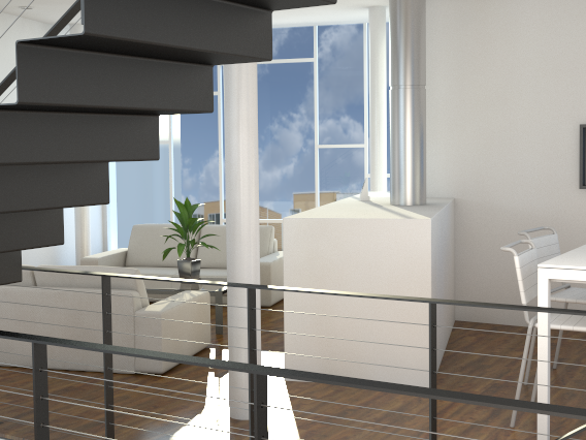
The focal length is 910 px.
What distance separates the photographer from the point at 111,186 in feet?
31.8

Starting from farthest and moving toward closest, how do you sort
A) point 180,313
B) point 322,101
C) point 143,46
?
point 322,101, point 180,313, point 143,46

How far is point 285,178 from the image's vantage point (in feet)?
30.3

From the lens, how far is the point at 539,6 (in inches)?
234

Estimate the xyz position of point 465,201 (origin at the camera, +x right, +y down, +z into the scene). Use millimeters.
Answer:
(1171, -123, 6269)

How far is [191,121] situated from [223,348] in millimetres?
4363

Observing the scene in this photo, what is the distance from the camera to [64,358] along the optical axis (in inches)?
196

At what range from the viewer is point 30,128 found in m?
2.79

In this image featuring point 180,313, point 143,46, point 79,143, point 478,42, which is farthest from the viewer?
point 478,42

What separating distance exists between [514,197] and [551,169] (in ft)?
0.99

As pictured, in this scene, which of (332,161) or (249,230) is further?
(332,161)

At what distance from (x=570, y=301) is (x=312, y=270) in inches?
49.7

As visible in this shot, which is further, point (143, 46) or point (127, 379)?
point (127, 379)

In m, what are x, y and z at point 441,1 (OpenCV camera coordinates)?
(1.01, -1.48, 6.25)

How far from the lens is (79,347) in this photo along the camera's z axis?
2.29m

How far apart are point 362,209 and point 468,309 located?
1469 millimetres

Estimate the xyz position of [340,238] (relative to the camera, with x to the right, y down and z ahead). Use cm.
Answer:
(24, 9, 462)

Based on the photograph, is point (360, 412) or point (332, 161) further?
point (332, 161)

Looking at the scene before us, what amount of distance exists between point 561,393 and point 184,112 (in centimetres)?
249

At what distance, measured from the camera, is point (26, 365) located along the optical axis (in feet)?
16.5

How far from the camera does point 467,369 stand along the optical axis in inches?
196

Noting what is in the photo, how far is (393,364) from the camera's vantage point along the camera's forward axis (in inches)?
182

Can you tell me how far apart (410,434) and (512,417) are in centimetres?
46
